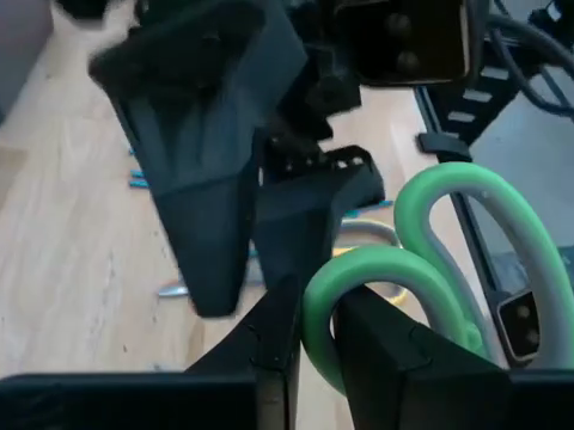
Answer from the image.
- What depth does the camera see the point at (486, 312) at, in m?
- Approx. 0.304 meters.
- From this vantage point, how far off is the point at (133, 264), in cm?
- Approx. 26.6 centimeters.
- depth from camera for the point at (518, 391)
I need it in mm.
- Approx. 35 millimeters.
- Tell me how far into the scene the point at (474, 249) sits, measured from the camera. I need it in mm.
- Approx. 341 millimeters.
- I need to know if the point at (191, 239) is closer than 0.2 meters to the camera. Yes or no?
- Yes.
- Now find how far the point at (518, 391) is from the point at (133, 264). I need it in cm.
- Approx. 26.4 centimeters.
